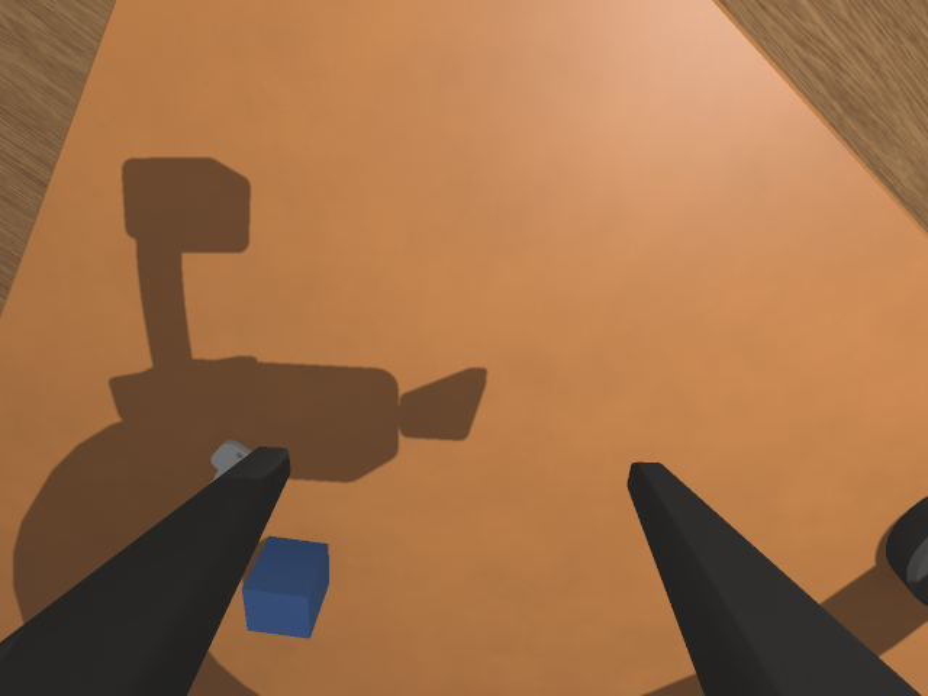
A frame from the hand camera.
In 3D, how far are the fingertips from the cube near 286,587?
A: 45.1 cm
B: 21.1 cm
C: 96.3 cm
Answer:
B
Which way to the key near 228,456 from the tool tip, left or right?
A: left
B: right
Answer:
A
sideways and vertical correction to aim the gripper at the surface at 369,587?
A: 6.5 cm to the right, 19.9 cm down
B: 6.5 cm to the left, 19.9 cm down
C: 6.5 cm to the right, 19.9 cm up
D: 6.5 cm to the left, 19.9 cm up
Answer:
B
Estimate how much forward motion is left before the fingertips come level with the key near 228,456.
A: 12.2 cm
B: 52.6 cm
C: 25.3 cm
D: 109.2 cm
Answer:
A
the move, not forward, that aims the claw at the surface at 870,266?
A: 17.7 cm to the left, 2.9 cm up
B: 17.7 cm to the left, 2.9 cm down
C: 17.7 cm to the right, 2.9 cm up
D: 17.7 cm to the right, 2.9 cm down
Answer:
C
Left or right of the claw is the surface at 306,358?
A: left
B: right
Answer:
A
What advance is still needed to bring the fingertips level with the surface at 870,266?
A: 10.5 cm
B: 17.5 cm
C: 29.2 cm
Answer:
A
